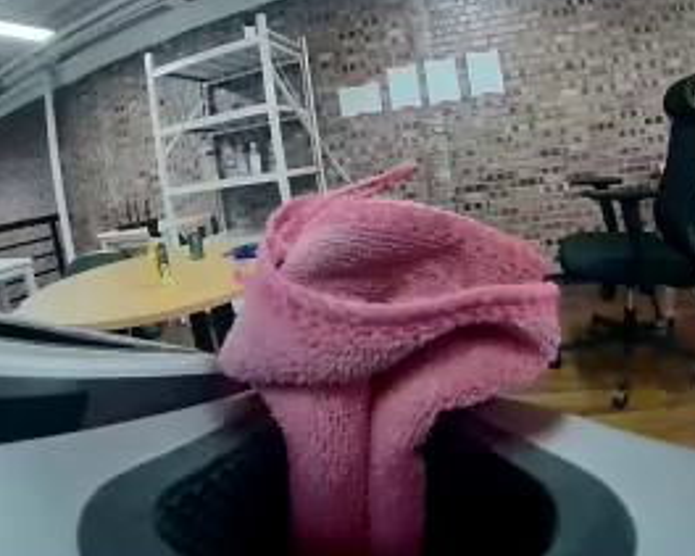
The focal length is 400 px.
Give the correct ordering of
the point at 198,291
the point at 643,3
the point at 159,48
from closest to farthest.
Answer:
the point at 198,291, the point at 643,3, the point at 159,48

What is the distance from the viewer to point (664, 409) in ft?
4.21

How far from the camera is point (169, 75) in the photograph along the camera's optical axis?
2.50 metres

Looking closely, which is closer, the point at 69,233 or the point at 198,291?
the point at 198,291

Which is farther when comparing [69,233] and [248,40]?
[69,233]

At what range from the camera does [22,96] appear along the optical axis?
3.72m

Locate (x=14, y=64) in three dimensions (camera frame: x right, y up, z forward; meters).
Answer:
(-3.495, 1.995, 3.030)

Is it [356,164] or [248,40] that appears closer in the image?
[248,40]

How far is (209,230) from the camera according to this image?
10.905ft

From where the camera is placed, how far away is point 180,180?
333.8cm

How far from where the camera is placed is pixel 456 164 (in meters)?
2.56

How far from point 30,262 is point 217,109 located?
1.82 meters

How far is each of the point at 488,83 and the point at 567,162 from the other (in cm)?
75.3

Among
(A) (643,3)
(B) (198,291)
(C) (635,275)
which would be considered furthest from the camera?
(A) (643,3)

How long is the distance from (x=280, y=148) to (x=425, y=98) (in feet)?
3.49

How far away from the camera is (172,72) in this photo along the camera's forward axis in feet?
8.04

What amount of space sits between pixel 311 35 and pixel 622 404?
292.5 cm

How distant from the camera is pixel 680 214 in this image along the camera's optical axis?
1.20 meters

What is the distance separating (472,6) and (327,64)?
1116 millimetres

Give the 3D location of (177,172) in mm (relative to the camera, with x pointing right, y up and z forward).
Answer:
(-1529, 896, 3322)

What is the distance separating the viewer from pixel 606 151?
7.289ft

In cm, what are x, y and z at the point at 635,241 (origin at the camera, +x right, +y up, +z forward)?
(102.7, 9.3, 122.7)

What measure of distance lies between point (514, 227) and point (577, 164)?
1.988 feet
